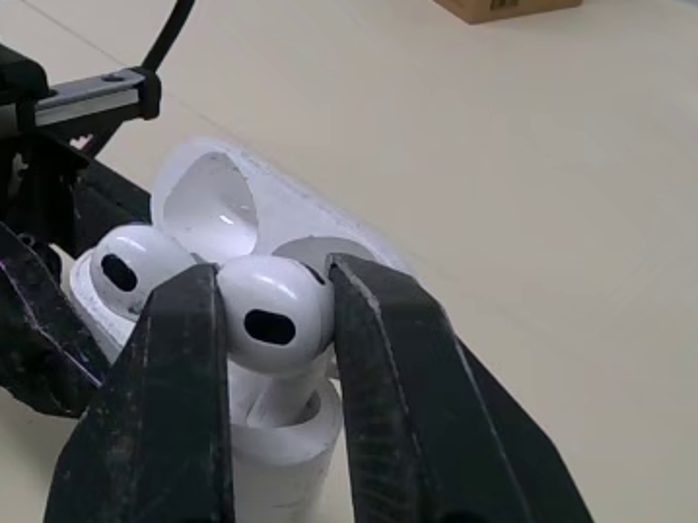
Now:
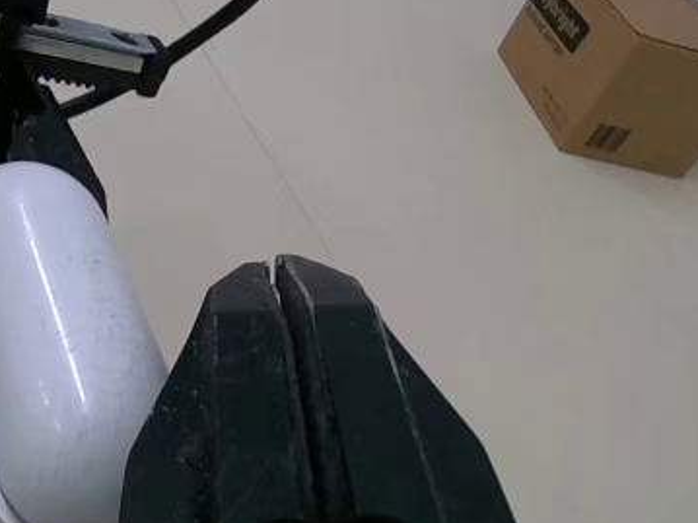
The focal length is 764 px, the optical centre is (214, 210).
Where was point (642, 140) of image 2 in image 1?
out of view
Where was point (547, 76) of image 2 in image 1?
out of view
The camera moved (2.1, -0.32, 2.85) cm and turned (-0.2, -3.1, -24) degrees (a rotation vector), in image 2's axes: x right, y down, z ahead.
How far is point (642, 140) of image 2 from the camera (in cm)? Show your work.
Same point in image 1: out of view, so can't triangulate
Depth by eye ≈ 51.4 cm
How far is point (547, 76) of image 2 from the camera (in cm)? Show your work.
Same point in image 1: out of view, so can't triangulate
Depth by eye ≈ 54.3 cm
